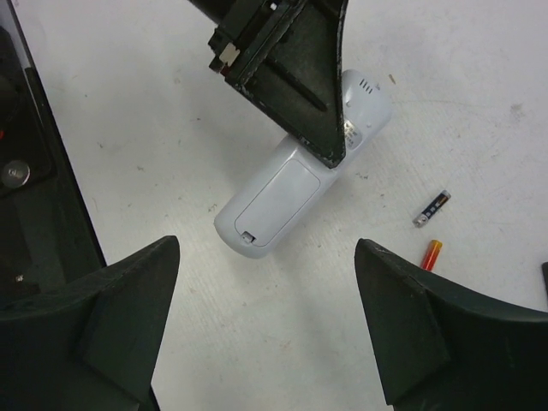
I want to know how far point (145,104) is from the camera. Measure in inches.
14.3 inches

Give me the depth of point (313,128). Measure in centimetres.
19.7 centimetres

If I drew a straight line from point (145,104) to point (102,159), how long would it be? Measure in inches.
2.9 inches

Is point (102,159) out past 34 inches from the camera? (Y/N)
N

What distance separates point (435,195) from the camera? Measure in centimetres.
32.6 centimetres

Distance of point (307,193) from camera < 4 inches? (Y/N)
N

